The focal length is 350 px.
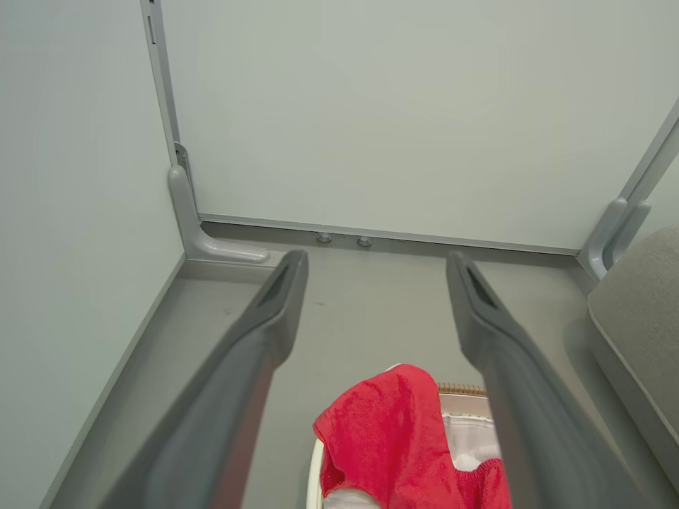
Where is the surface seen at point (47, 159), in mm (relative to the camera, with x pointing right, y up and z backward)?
(-272, 89, -326)

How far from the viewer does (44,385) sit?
0.354 meters

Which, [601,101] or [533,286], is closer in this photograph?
[601,101]

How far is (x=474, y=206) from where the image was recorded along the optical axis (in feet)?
2.492

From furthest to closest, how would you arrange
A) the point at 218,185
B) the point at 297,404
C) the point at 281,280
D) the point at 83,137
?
1. the point at 218,185
2. the point at 297,404
3. the point at 83,137
4. the point at 281,280

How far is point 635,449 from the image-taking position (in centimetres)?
52.6

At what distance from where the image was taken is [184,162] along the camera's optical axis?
694 millimetres

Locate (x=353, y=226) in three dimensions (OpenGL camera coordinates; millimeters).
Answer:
(33, 65, -798)

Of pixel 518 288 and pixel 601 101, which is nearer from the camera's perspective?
pixel 601 101

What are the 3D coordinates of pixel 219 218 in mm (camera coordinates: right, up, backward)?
(-266, 80, -786)

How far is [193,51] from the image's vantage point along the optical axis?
1.878 feet

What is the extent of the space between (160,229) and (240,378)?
1.855ft

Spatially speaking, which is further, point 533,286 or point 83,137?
point 533,286

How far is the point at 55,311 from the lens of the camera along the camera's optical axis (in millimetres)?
361

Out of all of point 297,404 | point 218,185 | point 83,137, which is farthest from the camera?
point 218,185

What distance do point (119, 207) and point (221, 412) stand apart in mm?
474

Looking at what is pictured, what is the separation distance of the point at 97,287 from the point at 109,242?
0.187ft

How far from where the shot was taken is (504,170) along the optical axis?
0.702m

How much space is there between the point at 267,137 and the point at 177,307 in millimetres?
369

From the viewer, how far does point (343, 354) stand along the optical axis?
63.4 centimetres

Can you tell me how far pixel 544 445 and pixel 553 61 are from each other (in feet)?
2.376

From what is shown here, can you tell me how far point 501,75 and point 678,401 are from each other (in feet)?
1.912

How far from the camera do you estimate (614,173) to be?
698mm
